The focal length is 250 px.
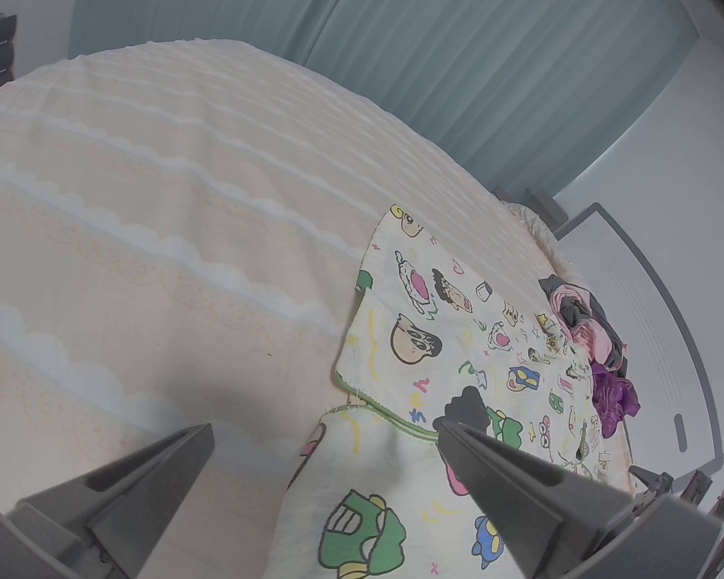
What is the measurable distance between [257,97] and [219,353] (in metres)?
0.400

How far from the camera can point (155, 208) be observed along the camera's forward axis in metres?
0.116

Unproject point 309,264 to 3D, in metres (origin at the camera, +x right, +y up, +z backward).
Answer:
(-0.035, 0.017, -0.162)

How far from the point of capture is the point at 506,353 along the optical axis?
0.250 m

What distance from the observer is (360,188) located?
278 millimetres

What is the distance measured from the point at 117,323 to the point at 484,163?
1709mm

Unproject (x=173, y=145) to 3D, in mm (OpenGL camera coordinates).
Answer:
(-151, 126, -155)

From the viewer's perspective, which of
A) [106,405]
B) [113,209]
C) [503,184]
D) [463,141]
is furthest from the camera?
[503,184]

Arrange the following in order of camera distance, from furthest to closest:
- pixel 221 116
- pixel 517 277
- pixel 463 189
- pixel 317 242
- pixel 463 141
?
pixel 463 141, pixel 463 189, pixel 517 277, pixel 221 116, pixel 317 242

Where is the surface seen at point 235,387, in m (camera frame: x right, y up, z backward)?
(-0.054, -0.042, -0.094)

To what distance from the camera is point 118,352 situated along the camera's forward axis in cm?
7.0

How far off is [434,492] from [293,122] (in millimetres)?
422

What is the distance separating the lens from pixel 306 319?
136mm

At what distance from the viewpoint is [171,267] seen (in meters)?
0.105

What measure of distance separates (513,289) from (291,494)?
18.34 inches

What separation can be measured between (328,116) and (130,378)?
50.9 centimetres

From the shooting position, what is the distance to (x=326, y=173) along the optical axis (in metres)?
0.257

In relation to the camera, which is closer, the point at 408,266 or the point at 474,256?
the point at 408,266

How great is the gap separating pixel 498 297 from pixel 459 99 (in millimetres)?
1286

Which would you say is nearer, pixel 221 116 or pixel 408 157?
pixel 221 116

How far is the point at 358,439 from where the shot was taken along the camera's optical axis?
112 millimetres

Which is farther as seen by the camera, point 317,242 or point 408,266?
point 408,266

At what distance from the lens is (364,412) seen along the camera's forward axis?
0.123m
